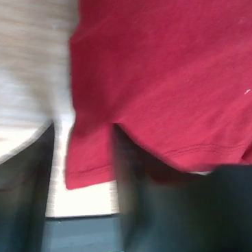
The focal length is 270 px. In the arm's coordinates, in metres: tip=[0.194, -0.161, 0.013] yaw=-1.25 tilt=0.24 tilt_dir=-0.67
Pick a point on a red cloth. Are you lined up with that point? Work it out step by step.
Red cloth: at (179, 33)
Spot straight below the gripper: (83, 121)
Offset right in the picture ≈ 0.046 m
Offset up in the picture ≈ 0.052 m
Picture right, in the arm's axes = (cos(yaw), sin(yaw)) = (cos(-1.25), sin(-1.25)) = (0.315, -0.949)
Picture up, in the arm's axes = (-sin(yaw), cos(yaw)) = (0.949, 0.315)
Move = offset right · picture right + offset up · picture up = 0.046 · (0.315, -0.949) + 0.052 · (0.949, 0.315) = (0.064, -0.027) m
New position = tip + move = (0.194, -0.161) + (0.064, -0.027) = (0.258, -0.188) m
Distance to move = √(0.064² + (-0.027)²) = 0.069 m
Lined up (within 0.02 m)? 0.069 ≥ 0.02, so no
